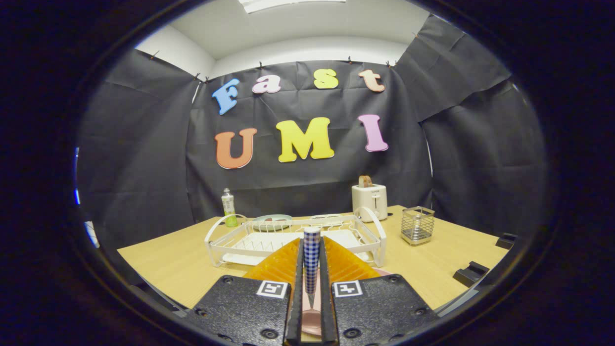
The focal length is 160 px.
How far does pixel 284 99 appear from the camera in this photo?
39.32 inches

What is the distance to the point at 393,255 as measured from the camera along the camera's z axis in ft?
0.953

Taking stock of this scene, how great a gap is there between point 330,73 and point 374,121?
23.02 inches

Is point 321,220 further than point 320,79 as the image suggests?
No

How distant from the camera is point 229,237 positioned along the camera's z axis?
15.20 inches

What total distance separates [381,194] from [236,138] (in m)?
0.932

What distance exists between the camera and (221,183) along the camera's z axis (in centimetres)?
93.0

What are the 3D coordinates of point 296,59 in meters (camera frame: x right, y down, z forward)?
(-0.111, -1.188, 1.078)

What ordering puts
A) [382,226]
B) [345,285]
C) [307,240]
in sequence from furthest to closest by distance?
[382,226]
[307,240]
[345,285]

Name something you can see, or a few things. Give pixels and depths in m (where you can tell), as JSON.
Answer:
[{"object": "pink plate", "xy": [313, 323]}, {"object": "spoon", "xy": [311, 256], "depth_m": 0.113}]

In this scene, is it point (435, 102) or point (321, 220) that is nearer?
point (321, 220)

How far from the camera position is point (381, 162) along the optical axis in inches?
37.16

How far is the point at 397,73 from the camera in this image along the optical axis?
0.967 m

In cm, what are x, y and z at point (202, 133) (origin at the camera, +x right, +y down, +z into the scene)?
(-76.4, -33.2, 94.0)

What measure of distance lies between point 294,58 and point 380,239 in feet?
5.265

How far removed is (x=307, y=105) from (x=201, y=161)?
85.3 centimetres

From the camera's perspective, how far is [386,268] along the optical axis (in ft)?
0.795

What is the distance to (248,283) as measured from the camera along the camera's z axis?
58 millimetres
